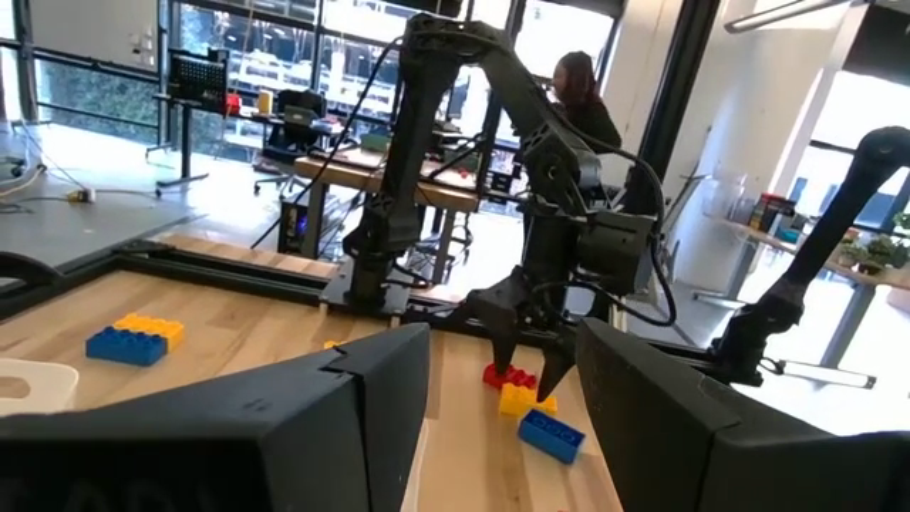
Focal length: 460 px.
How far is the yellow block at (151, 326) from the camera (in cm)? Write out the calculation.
True size ≈ 6.8 cm
Edge pixels: (127, 315), (181, 340)
Size in the image = √((181 - 127)² + (340 - 315)²) = 60 px
Depth = focal length × true size / size in the image = 460 × 6.8 / 60 = 52.1 cm
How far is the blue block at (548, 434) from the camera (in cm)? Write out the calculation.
True size ≈ 6.3 cm
Edge pixels: (522, 420), (577, 450)
Size in the image = √((577 - 522)² + (450 - 420)²) = 63 px
Depth = focal length × true size / size in the image = 460 × 6.3 / 63 = 46.0 cm
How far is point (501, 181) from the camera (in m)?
2.83
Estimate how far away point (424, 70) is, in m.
0.57
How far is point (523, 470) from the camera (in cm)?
45.9
